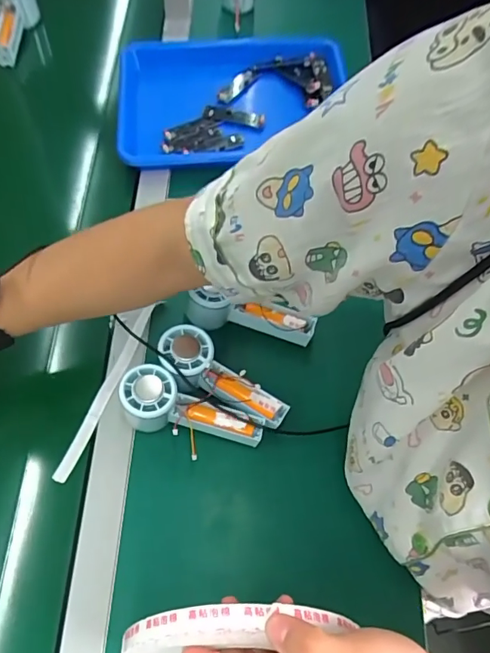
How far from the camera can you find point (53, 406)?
1.878 ft

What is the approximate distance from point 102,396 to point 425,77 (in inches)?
15.60

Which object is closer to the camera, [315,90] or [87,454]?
[87,454]

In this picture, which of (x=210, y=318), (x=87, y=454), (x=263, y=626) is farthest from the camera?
(x=210, y=318)

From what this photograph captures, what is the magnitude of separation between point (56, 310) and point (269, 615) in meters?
0.327

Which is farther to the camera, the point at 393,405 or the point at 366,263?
the point at 393,405

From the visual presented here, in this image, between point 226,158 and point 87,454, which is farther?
point 226,158

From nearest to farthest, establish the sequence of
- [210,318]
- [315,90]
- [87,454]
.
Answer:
1. [87,454]
2. [210,318]
3. [315,90]

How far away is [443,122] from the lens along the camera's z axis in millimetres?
248

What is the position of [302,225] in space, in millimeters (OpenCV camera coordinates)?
(37, -63, 328)

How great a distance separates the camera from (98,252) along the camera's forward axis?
41.5cm

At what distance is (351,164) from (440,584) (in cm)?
36.7

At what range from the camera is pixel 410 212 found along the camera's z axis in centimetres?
26.5

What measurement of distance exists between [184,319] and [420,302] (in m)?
0.321

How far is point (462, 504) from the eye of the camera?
305 mm

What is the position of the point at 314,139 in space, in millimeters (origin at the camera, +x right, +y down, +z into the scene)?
(40, -107, 309)

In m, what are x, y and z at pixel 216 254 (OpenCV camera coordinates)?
(-0.023, -0.053, 0.386)

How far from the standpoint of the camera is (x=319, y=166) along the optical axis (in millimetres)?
307

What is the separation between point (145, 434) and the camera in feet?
1.576

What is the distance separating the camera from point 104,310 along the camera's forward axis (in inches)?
18.02

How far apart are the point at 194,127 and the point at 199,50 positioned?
0.172 meters

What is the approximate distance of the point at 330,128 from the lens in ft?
0.988

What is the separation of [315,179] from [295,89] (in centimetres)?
56.7
